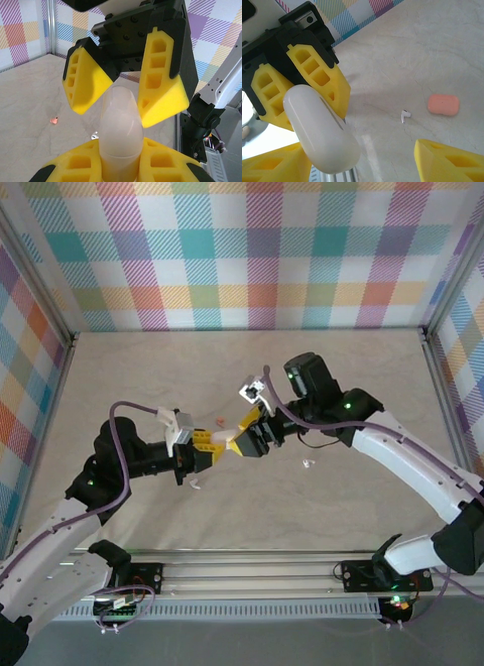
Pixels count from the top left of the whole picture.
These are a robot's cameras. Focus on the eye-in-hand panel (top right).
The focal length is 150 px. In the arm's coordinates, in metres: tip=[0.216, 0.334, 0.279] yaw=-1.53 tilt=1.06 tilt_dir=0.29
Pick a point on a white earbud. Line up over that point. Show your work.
White earbud: at (405, 115)
Going straight down, the gripper lands at: (363, 147)
Gap right in the picture ≈ -0.007 m, ignoring height (the point only appears right of the landing spot because of the viewpoint)
Gap up in the picture ≈ 0.119 m
Picture right, in the arm's axes = (cos(yaw), sin(yaw)) = (cos(-1.53), sin(-1.53)) = (0.041, -0.999)
Picture up, in the arm's axes = (-sin(yaw), cos(yaw)) = (0.999, 0.041)
Move = gap right * picture right + gap up * picture up = -0.007 * (0.041, -0.999) + 0.119 * (0.999, 0.041) = (0.119, 0.012) m
Goal = tip + move = (0.216, 0.334) + (0.119, 0.012) = (0.335, 0.346) m
Distance to move = sqrt(0.119^2 + 0.012^2) = 0.120 m
Lined up to begin with (within 0.02 m)? 0.120 >= 0.02, so no
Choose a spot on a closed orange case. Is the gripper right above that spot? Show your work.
Closed orange case: at (443, 104)
Going straight down, the gripper lands at: (363, 147)
Gap right in the picture ≈ 0.078 m
Gap up in the picture ≈ 0.121 m
Picture right, in the arm's axes = (cos(yaw), sin(yaw)) = (cos(-1.53), sin(-1.53)) = (0.041, -0.999)
Picture up, in the arm's axes = (-sin(yaw), cos(yaw)) = (0.999, 0.041)
Move = gap right * picture right + gap up * picture up = 0.078 * (0.041, -0.999) + 0.121 * (0.999, 0.041) = (0.124, -0.073) m
Goal = tip + move = (0.216, 0.334) + (0.124, -0.073) = (0.340, 0.261) m
Distance to move = sqrt(0.124^2 + (-0.073)^2) = 0.144 m
Lined up (within 0.02 m)? 0.144 >= 0.02, so no
